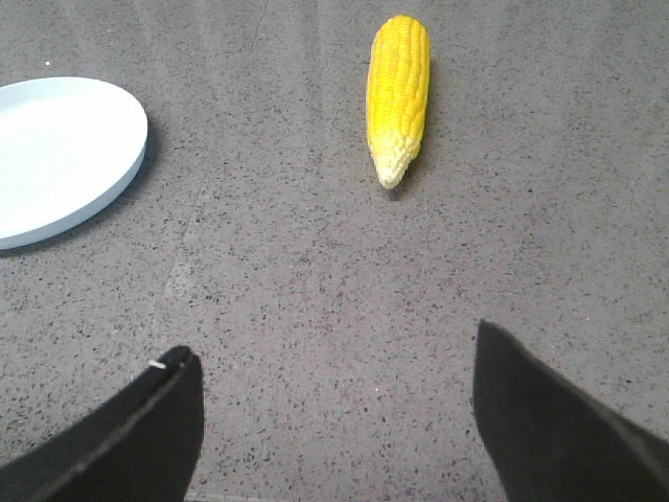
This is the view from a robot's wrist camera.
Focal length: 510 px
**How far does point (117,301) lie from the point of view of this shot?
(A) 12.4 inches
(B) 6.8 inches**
(A) 12.4 inches

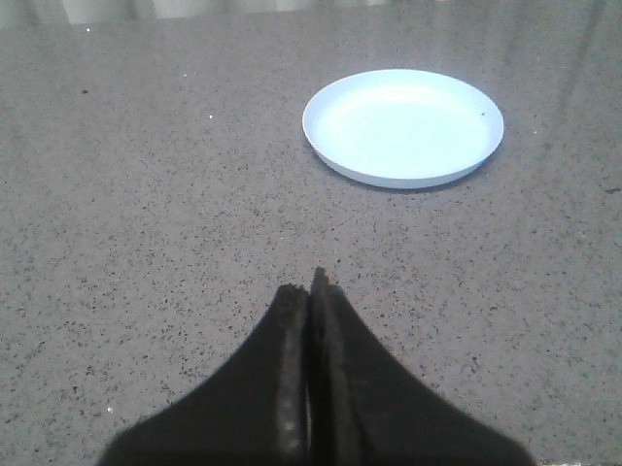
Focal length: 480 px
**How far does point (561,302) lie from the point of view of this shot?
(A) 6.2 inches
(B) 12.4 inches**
(B) 12.4 inches

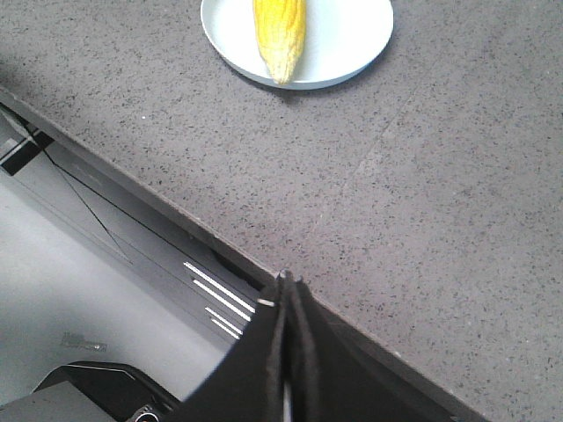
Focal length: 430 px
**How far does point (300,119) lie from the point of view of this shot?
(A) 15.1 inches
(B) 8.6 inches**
(A) 15.1 inches

